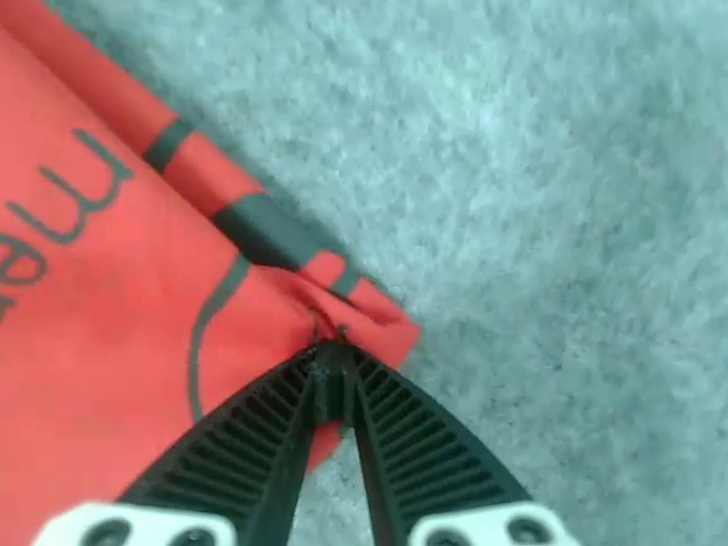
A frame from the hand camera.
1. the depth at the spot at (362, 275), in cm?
I'd estimate 12.2cm.
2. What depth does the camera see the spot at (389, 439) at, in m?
The camera is 0.096m from the spot at (389, 439).
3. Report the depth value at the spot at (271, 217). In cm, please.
Looks like 11.5cm.
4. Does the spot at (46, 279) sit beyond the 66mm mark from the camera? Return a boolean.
true
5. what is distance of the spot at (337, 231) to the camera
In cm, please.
About 12.0cm.
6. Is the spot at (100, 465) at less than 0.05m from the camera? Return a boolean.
false
